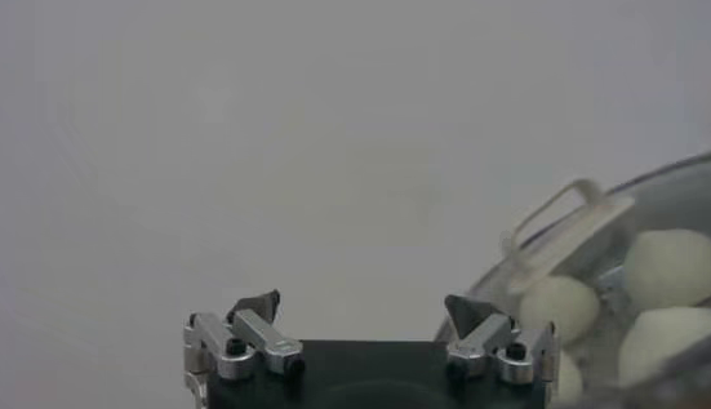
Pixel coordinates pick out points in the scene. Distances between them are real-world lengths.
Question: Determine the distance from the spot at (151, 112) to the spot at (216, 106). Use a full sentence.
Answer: The straight-line distance between the spot at (151, 112) and the spot at (216, 106) is 10.5 cm.

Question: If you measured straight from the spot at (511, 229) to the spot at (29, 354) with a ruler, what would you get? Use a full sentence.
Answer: In the real scene, the spot at (511, 229) and the spot at (29, 354) are separated by 79.1 cm, point to point.

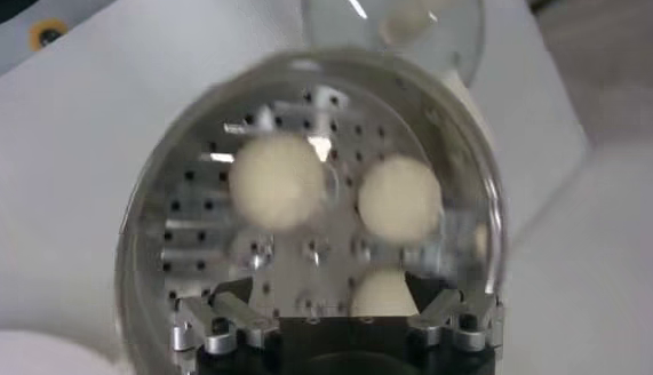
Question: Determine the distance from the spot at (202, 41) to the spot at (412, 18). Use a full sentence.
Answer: The straight-line distance between the spot at (202, 41) and the spot at (412, 18) is 27.4 cm.

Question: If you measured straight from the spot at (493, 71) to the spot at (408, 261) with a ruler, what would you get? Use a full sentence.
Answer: In the real scene, the spot at (493, 71) and the spot at (408, 261) are separated by 37.9 cm, point to point.

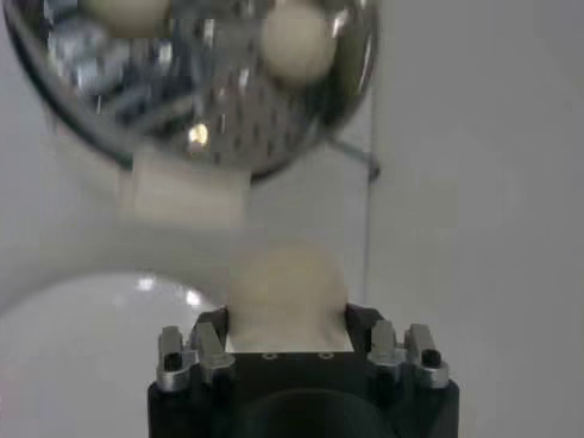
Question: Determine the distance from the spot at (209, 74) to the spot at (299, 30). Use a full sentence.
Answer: The straight-line distance between the spot at (209, 74) and the spot at (299, 30) is 9.7 cm.

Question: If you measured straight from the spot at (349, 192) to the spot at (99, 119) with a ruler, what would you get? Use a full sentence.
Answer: In the real scene, the spot at (349, 192) and the spot at (99, 119) are separated by 36.7 cm, point to point.

